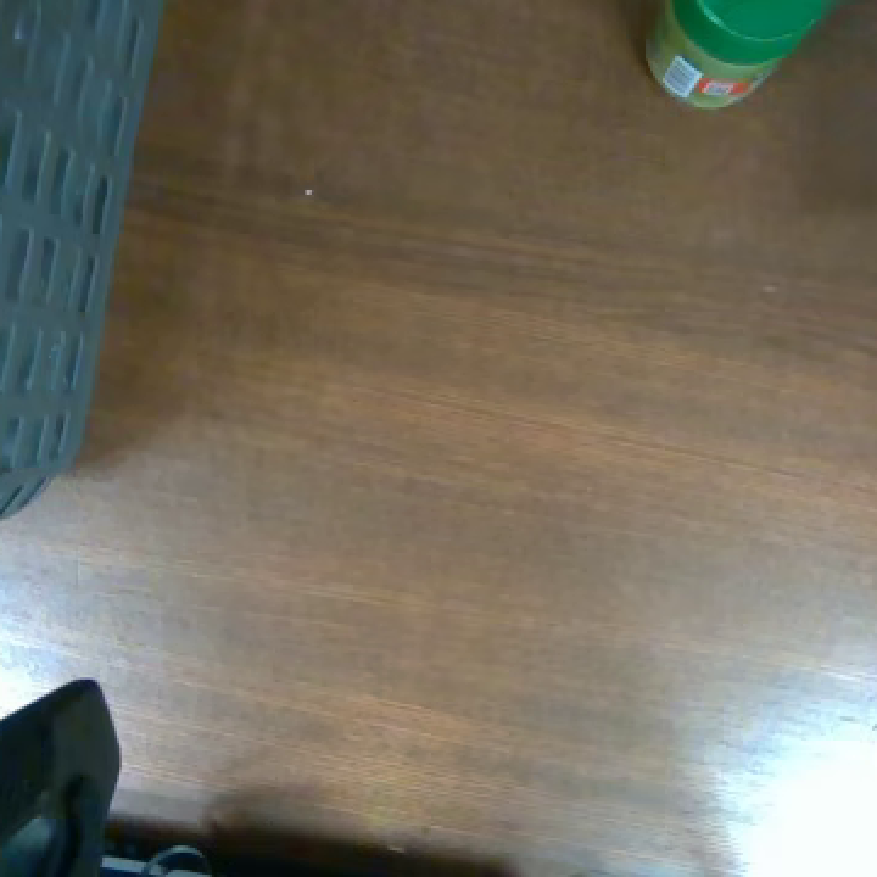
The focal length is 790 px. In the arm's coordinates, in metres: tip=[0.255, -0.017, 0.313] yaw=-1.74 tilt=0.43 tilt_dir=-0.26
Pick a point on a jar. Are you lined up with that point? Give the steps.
Jar: pixel (729, 45)
Where the gripper would land: (484, 488)
Offset right in the picture ≈ 0.105 m
Offset up in the picture ≈ 0.204 m
Picture right, in the arm's axes = (cos(yaw), sin(yaw)) = (cos(-1.74), sin(-1.74)) = (-0.168, -0.986)
Picture up, in the arm's axes = (-sin(yaw), cos(yaw)) = (0.986, -0.168)
Move = offset right · picture right + offset up · picture up = 0.105 · (-0.168, -0.986) + 0.204 · (0.986, -0.168) = (0.184, -0.138) m
Target = tip + move = (0.255, -0.017) + (0.184, -0.138) = (0.439, -0.155) m
Length of the move = √(0.184² + (-0.138)²) = 0.230 m
Lined up (within 0.02 m)? 0.230 ≥ 0.02, so no
